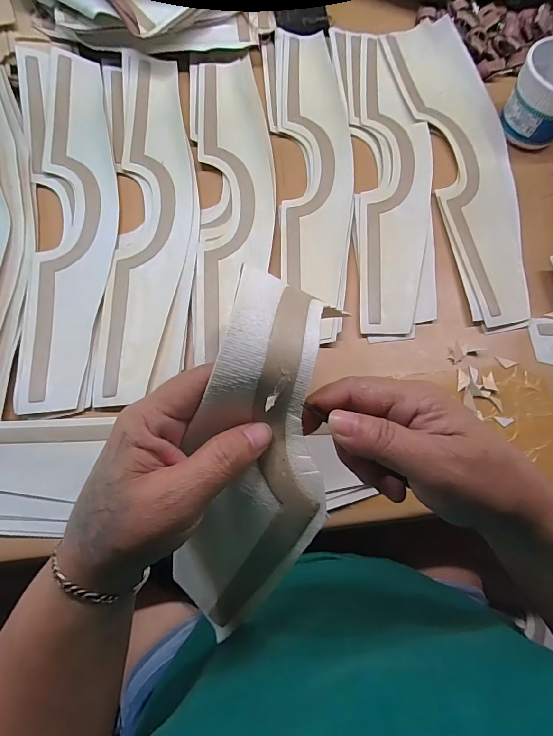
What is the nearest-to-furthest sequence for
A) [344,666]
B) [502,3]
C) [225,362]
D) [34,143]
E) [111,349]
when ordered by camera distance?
[225,362] < [344,666] < [111,349] < [34,143] < [502,3]

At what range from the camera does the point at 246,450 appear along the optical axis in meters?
0.168

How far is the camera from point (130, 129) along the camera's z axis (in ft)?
1.509

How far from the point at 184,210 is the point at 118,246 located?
8.3cm

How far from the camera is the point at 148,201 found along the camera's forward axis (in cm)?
43.3

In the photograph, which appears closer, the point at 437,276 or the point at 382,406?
the point at 382,406

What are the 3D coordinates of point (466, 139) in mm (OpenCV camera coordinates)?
(232, -279, 462)

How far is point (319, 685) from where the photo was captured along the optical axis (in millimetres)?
176

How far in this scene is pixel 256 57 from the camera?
50.4 centimetres

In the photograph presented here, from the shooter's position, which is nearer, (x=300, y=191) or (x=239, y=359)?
(x=239, y=359)

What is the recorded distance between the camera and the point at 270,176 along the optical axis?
0.437 m

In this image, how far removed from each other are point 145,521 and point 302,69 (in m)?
0.582

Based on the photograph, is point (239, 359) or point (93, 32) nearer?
point (239, 359)

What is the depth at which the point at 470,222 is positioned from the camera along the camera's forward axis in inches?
16.90

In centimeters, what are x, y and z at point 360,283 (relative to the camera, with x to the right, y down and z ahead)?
(9.0, -9.1, 40.9)

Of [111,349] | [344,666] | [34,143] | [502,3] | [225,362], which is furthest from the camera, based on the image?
[502,3]

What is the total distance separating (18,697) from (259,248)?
38.3 centimetres

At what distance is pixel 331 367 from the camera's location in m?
0.387

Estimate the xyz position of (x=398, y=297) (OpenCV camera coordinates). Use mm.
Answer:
(130, -75, 404)

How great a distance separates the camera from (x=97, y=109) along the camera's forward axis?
1.525 ft

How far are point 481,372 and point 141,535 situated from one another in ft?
1.173

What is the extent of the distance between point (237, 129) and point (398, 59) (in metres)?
0.246

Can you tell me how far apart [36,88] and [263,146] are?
28.3 centimetres
